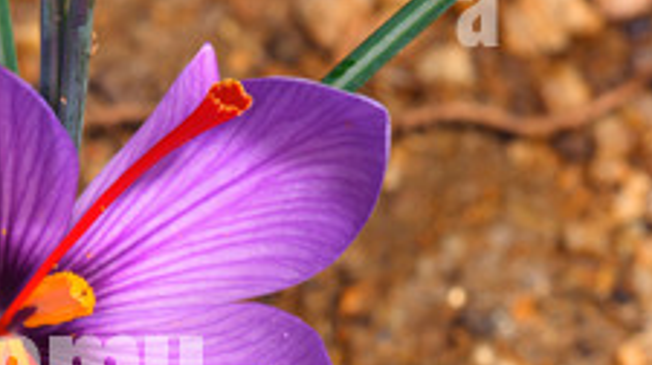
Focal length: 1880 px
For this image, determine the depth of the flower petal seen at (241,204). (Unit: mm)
139 millimeters
